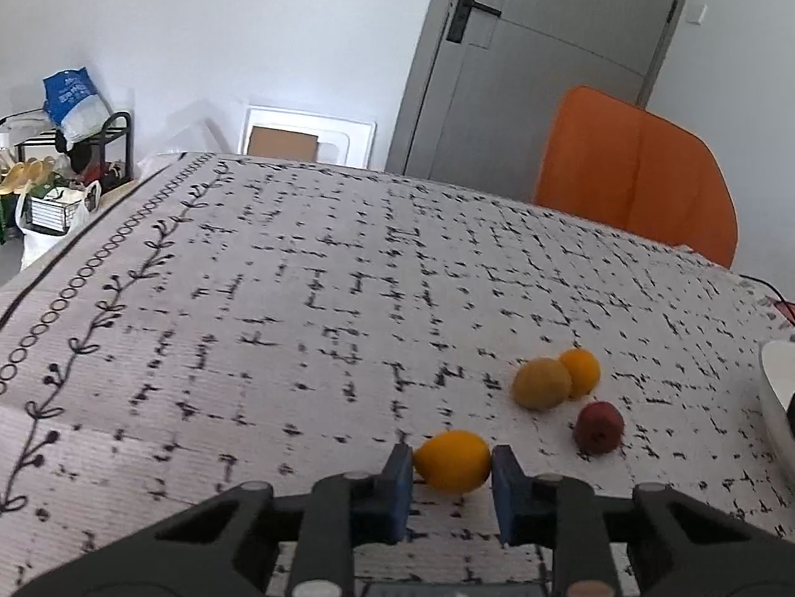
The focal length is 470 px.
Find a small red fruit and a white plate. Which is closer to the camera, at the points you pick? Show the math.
Small red fruit: at (600, 423), depth ≈ 20.5 cm
White plate: at (789, 366), depth ≈ 30.5 cm
Depths: 20.5 < 30.5
Closer to the camera: small red fruit
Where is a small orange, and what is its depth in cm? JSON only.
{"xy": [583, 366], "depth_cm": 23.2}
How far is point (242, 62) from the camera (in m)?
1.26
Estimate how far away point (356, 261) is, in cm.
28.7
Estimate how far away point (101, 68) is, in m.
1.11
